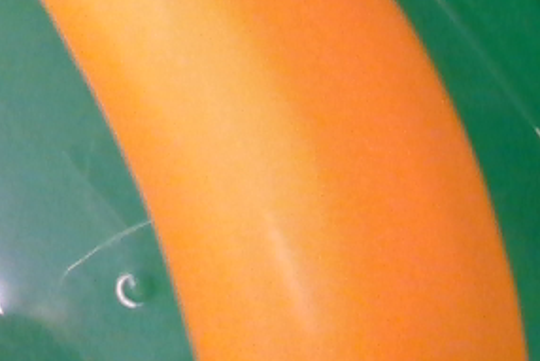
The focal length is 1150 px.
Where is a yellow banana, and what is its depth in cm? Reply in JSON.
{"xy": [265, 85], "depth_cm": 11.7}
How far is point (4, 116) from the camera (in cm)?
31.5
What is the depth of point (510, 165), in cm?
30.9
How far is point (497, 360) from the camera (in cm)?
12.3
